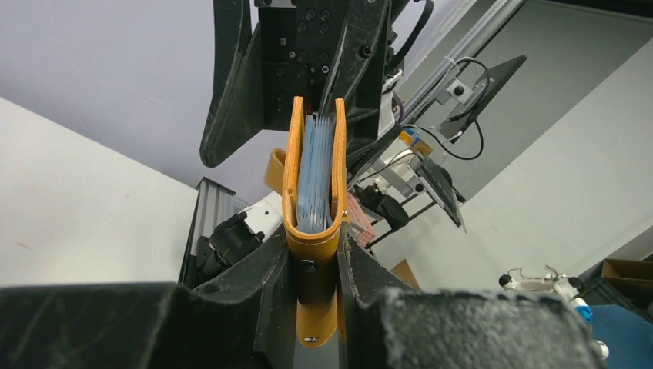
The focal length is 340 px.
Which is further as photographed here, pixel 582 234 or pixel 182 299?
pixel 582 234

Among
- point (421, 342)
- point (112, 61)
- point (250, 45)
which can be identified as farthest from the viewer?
point (112, 61)

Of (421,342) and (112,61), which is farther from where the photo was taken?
(112,61)

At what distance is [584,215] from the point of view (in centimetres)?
209.7

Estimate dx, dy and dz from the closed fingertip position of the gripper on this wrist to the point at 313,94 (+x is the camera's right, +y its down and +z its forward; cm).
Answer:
(-0.8, -8.2, 8.3)

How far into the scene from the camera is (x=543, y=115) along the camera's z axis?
254.5cm

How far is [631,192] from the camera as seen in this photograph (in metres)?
1.967

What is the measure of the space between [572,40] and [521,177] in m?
1.210

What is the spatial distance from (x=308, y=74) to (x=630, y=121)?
273.1 cm

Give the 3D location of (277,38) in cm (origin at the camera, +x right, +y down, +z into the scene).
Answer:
(-3.6, -10.2, 22.6)

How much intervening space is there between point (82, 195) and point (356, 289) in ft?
2.159

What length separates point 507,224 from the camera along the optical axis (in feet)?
7.973

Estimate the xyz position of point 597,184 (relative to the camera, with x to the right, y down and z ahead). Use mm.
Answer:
(1705, -27, 2110)

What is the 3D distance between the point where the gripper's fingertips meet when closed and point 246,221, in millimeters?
422

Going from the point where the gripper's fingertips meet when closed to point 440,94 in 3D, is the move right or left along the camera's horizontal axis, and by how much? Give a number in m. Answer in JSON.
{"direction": "right", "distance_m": 0.270}

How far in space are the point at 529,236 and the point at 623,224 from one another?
0.508m

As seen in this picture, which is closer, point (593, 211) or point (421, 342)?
point (421, 342)

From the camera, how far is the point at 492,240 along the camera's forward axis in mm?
2468

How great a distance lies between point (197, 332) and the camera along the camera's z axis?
0.142 ft

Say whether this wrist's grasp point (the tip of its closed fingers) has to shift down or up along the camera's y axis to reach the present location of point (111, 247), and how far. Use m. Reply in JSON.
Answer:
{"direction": "down", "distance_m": 0.079}

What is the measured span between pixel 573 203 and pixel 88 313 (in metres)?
2.679

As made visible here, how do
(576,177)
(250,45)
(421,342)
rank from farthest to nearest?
(576,177)
(250,45)
(421,342)

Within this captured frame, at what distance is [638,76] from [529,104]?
25.73 inches

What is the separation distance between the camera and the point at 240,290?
70mm

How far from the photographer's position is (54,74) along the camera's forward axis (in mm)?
636

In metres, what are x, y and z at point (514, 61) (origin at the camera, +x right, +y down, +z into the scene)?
(0.368, -0.257, 0.666)

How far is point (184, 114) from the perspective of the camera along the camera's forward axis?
737mm
